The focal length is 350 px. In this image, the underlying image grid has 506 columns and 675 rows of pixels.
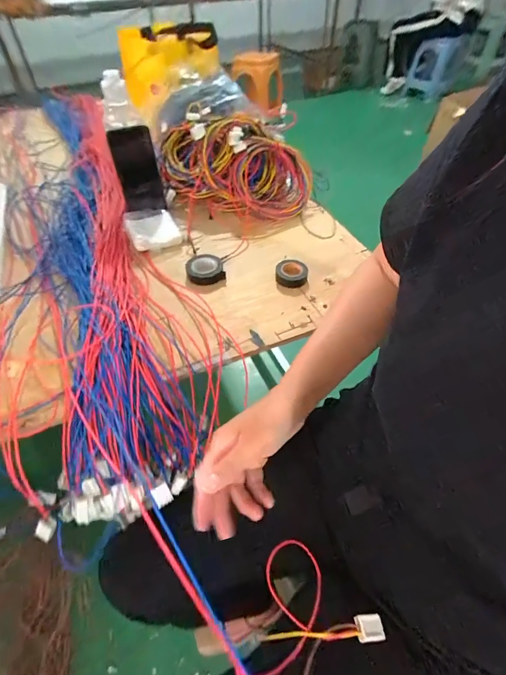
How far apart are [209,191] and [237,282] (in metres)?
0.228

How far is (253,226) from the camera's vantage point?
0.687 meters

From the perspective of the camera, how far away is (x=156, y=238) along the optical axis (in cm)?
63.6

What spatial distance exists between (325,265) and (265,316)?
15.2cm

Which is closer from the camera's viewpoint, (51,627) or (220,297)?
(220,297)

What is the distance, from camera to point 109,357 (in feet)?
1.429

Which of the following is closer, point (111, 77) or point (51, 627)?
point (111, 77)

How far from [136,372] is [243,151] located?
47.5cm

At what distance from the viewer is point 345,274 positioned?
585 millimetres

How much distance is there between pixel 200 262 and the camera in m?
0.586

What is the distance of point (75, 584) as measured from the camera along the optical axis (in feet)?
2.666

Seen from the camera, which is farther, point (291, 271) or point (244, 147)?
point (244, 147)

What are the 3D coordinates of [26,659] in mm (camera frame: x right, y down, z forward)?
(-470, 668, 731)

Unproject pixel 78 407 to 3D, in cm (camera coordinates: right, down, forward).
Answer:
(-20.4, 8.2, 41.0)

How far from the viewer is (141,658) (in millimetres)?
765

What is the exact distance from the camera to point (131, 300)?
539mm

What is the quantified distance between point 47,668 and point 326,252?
1.017m

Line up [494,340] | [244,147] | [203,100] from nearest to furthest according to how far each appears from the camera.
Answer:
[494,340]
[244,147]
[203,100]

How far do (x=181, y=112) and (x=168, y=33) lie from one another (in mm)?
200

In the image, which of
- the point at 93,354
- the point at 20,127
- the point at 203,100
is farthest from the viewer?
the point at 20,127

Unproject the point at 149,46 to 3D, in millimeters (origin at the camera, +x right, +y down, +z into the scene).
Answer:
(-236, -663, 803)

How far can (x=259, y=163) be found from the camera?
69.5cm

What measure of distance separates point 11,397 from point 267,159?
0.599m
